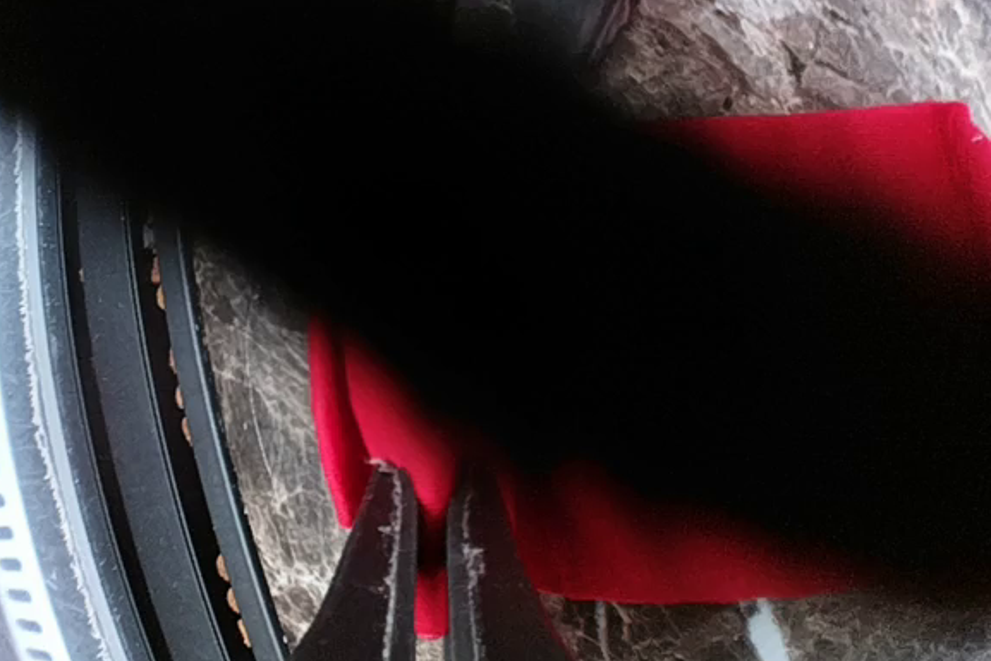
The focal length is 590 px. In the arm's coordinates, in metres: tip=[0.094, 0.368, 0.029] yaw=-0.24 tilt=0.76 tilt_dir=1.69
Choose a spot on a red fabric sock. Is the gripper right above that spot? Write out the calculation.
Red fabric sock: pixel (905, 165)
Where the gripper would land: (470, 463)
Gap right in the image ≈ 0.079 m
Gap up in the image ≈ 0.049 m
Image right, in the arm's axes = (cos(yaw), sin(yaw)) = (cos(-0.24), sin(-0.24)) = (0.971, -0.238)
Image up, in the arm's axes = (-sin(yaw), cos(yaw)) = (0.238, 0.971)
Move = gap right × image right + gap up × image up = 0.079 × (0.971, -0.238) + 0.049 × (0.238, 0.971) = (0.088, 0.029) m
New position = tip + move = (0.094, 0.368) + (0.088, 0.029) = (0.182, 0.397) m
Length of the move = √(0.088² + 0.029²) = 0.093 m
Lined up (within 0.02 m)? 0.093 ≥ 0.02, so no
